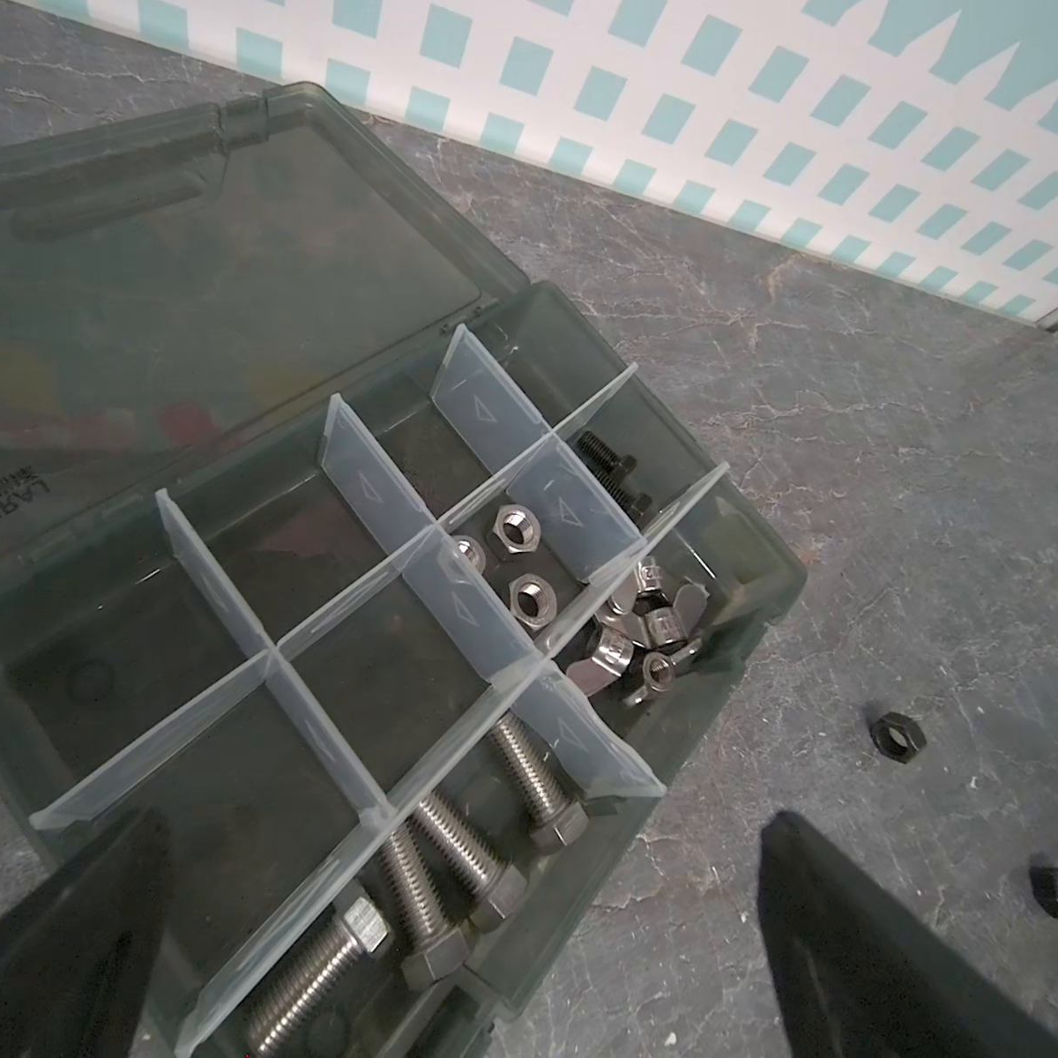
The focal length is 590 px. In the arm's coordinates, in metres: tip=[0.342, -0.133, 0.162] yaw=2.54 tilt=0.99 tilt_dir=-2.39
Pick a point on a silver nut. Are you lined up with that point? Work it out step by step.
Silver nut: at (514, 534)
Where the gripper would land if lowered straight down: (341, 850)
Offset right in the picture ≈ 0.081 m
Offset up in the picture ≈ 0.131 m
Picture right, in the arm's axes = (cos(yaw), sin(yaw)) = (cos(2.54), sin(2.54)) = (-0.824, 0.566)
Picture up, in the arm's axes = (-sin(yaw), cos(yaw)) = (-0.566, -0.824)
Move = offset right × picture right + offset up × picture up = 0.081 × (-0.824, 0.566) + 0.131 × (-0.566, -0.824) = (-0.141, -0.062) m
New position = tip + move = (0.342, -0.133) + (-0.141, -0.062) = (0.201, -0.195) m
Distance to move = √((-0.141)² + (-0.062)²) = 0.154 m
Lined up (within 0.02 m)? 0.154 ≥ 0.02, so no
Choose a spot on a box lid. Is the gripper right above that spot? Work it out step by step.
Box lid: at (26, 324)
Where the gripper would land if lowered straight down: (341, 850)
Offset right in the picture ≈ -0.151 m
Offset up in the picture ≈ 0.196 m
Picture right, in the arm's axes = (cos(yaw), sin(yaw)) = (cos(2.54), sin(2.54)) = (-0.824, 0.566)
Picture up, in the arm's axes = (-sin(yaw), cos(yaw)) = (-0.566, -0.824)
Move = offset right × picture right + offset up × picture up = -0.151 × (-0.824, 0.566) + 0.196 × (-0.566, -0.824) = (0.013, -0.247) m
New position = tip + move = (0.342, -0.133) + (0.013, -0.247) = (0.355, -0.380) m
Distance to move = √(0.013² + (-0.247)²) = 0.247 m
Lined up (within 0.02 m)? 0.247 ≥ 0.02, so no
